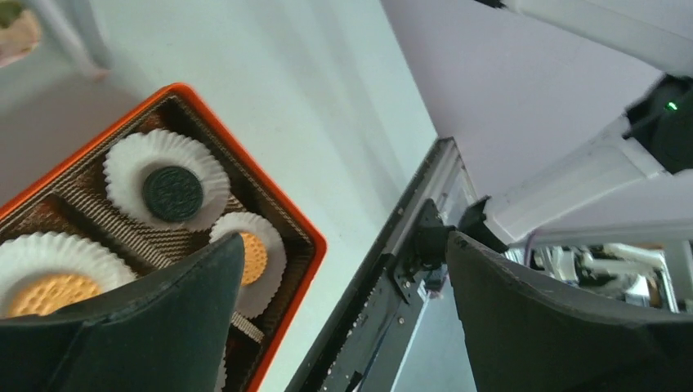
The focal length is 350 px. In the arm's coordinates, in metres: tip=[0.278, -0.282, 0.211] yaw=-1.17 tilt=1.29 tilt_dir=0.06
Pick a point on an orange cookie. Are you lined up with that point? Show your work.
Orange cookie: pixel (253, 247)
Spot straight below the gripper: (154, 262)
Offset right in the image ≈ 0.080 m
Offset up in the image ≈ 0.018 m
Image right, in the arm's axes = (cos(yaw), sin(yaw)) = (cos(-1.17), sin(-1.17)) = (0.390, -0.921)
Image up, in the arm's axes = (-sin(yaw), cos(yaw)) = (0.921, 0.390)
Move = offset right × image right + offset up × image up = 0.080 × (0.390, -0.921) + 0.018 × (0.921, 0.390) = (0.048, -0.067) m
Target = tip + move = (0.278, -0.282) + (0.048, -0.067) = (0.326, -0.349) m
Length of the move = √(0.048² + (-0.067)²) = 0.082 m
Lined up (within 0.02 m)? 0.082 ≥ 0.02, so no
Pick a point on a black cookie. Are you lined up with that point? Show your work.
Black cookie: pixel (172, 188)
Spot straight below the gripper: (154, 262)
Offset right in the image ≈ -0.001 m
Offset up in the image ≈ 0.058 m
Image right, in the arm's axes = (cos(yaw), sin(yaw)) = (cos(-1.17), sin(-1.17)) = (0.390, -0.921)
Image up, in the arm's axes = (-sin(yaw), cos(yaw)) = (0.921, 0.390)
Move = offset right × image right + offset up × image up = -0.001 × (0.390, -0.921) + 0.058 × (0.921, 0.390) = (0.053, 0.024) m
Target = tip + move = (0.278, -0.282) + (0.053, 0.024) = (0.331, -0.258) m
Length of the move = √(0.053² + 0.024²) = 0.058 m
Lined up (within 0.02 m)? 0.058 ≥ 0.02, so no
